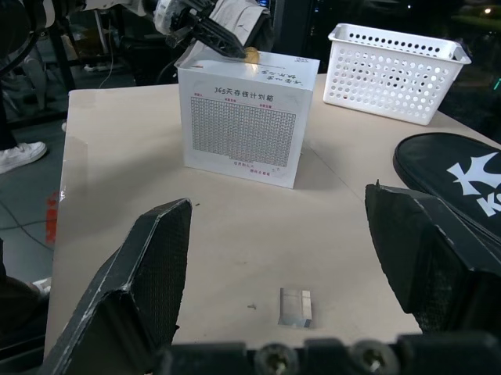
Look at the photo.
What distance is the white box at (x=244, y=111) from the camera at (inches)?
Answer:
Estimated at 14.9 inches.
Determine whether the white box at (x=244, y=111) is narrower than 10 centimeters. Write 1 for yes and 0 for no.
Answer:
0
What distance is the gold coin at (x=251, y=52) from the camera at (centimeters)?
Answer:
Its depth is about 42.9 centimeters.
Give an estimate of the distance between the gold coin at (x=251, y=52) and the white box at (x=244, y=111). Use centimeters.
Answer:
Estimated: 10.7 centimeters.
